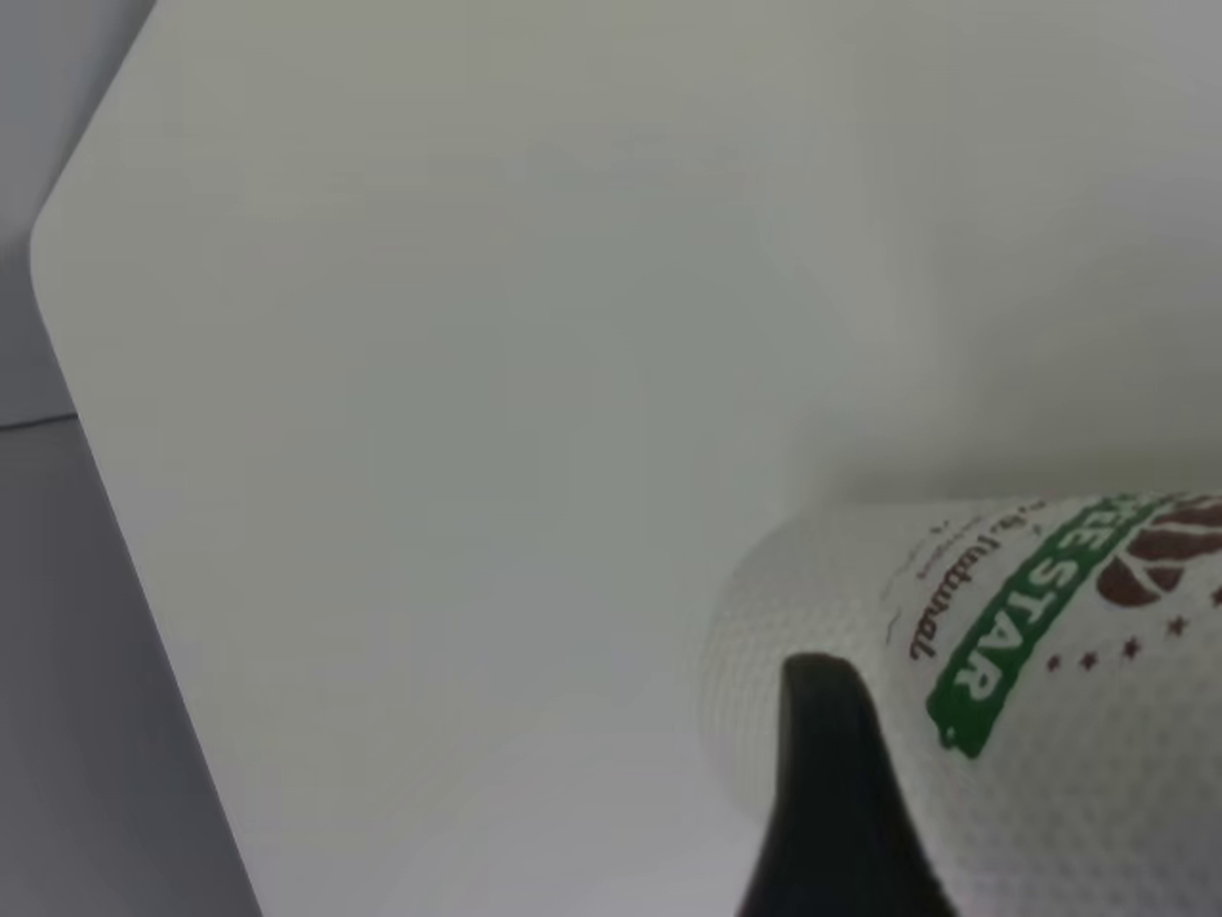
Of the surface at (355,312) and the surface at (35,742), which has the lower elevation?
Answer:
The surface at (355,312) is lower.
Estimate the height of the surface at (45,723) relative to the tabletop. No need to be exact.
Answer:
Its height is 0.03 m.
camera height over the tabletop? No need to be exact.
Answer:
It's 0.20 m up.
